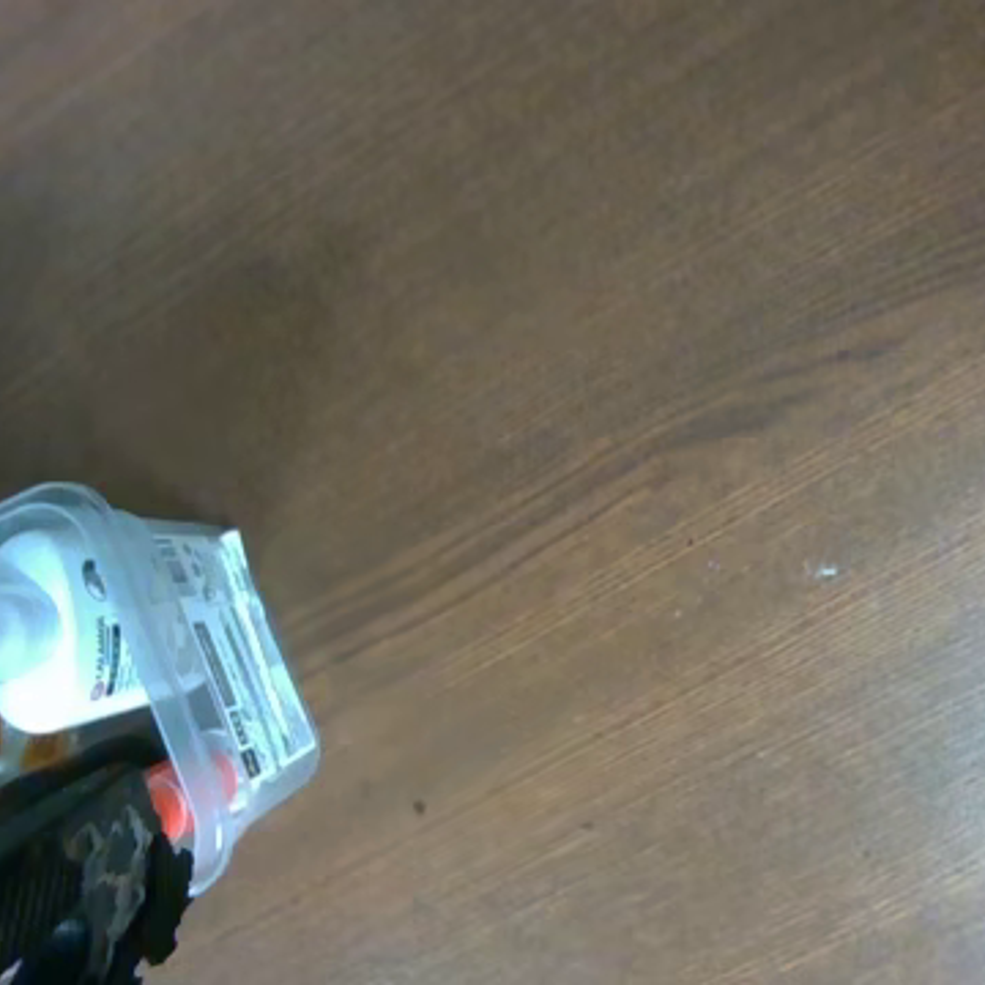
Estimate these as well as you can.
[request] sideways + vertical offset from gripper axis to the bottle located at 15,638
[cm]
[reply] Left by 16.5 centimetres, down by 7.4 centimetres.
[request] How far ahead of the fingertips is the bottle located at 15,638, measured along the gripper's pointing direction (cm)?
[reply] Approx. 14.1 centimetres.
